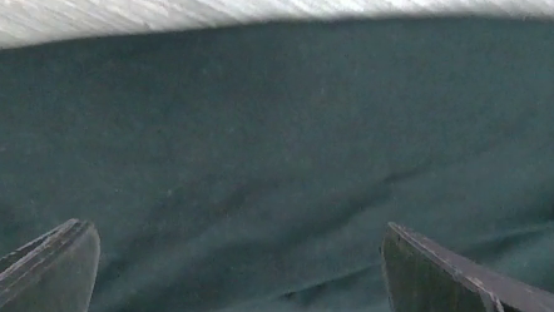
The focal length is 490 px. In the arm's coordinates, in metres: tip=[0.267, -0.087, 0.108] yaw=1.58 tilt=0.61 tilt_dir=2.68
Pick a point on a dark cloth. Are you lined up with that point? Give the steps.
Dark cloth: pixel (260, 172)
Going straight down, the gripper lands at: (179, 148)
Gap right in the image ≈ 0.041 m
Gap up in the image ≈ -0.016 m
Image right, in the arm's axes = (cos(yaw), sin(yaw)) = (cos(1.58), sin(1.58)) = (-0.009, 1.000)
Image up, in the arm's axes = (-sin(yaw), cos(yaw)) = (-1.000, -0.009)
Move = gap right · image right + gap up · image up = 0.041 · (-0.009, 1.000) + (-0.016) · (-1.000, -0.009) = (0.016, 0.041) m
New position = tip + move = (0.267, -0.087) + (0.016, 0.041) = (0.283, -0.046) m
Distance to move = √(0.016² + 0.041²) = 0.044 m
Lined up (within 0.02 m)? 0.044 ≥ 0.02, so no
